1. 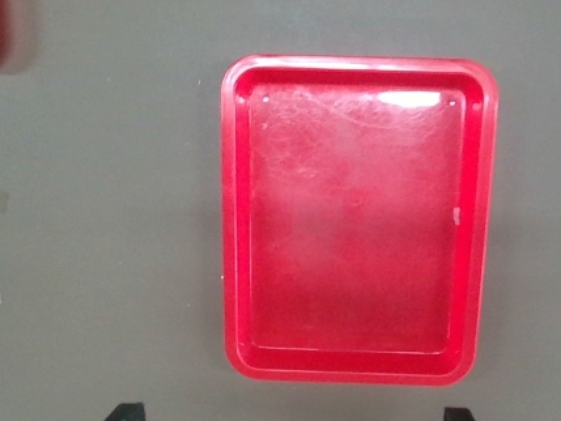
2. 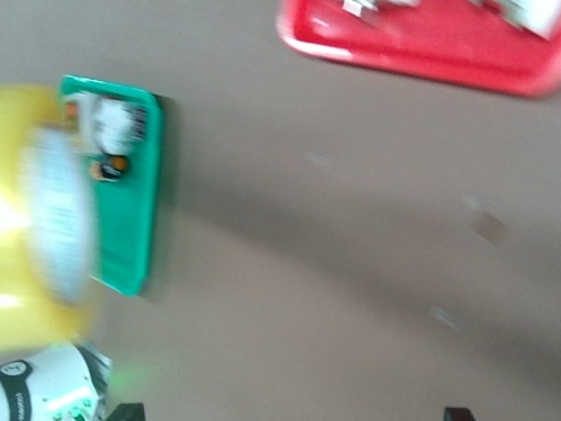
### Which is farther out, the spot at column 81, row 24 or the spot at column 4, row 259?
the spot at column 81, row 24

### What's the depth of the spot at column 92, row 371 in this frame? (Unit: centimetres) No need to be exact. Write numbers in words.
one hundred centimetres

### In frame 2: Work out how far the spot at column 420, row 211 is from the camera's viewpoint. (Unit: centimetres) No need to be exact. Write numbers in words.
fifty-five centimetres

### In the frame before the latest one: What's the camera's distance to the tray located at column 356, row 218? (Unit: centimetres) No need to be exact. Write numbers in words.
fifty-three centimetres

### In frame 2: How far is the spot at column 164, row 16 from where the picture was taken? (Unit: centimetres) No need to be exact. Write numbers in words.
eighty centimetres

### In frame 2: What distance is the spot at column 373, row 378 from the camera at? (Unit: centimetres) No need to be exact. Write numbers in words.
sixty-one centimetres

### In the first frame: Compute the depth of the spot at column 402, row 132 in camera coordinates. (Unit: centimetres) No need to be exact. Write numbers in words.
fifty-one centimetres

